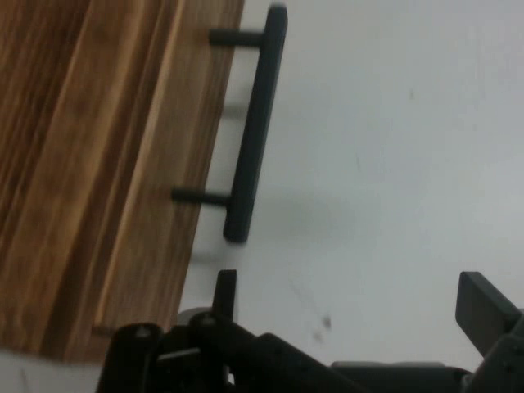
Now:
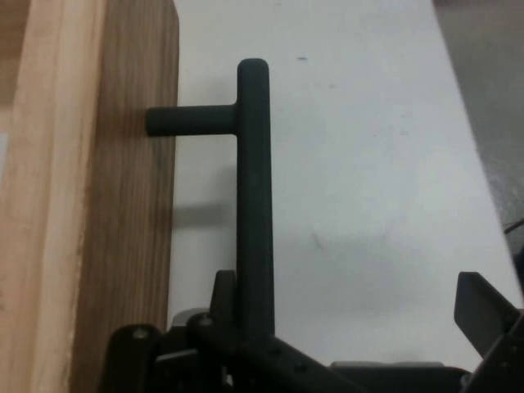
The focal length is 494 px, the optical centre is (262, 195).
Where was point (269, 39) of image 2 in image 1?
out of view
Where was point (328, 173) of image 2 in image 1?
out of view
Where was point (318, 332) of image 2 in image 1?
out of view
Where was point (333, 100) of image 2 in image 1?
out of view
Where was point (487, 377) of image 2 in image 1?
on the gripper
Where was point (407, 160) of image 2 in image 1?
out of view
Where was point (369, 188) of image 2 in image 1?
out of view
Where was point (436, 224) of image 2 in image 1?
out of view
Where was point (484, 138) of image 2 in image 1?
out of view
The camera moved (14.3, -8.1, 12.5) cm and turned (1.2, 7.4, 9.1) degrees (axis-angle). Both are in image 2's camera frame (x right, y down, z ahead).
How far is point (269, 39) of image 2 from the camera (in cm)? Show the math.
In image 1: out of view, so can't triangulate
Estimated depth ≈ 30.9 cm
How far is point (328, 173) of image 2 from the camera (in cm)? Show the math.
In image 1: out of view, so can't triangulate
Estimated depth ≈ 27.6 cm
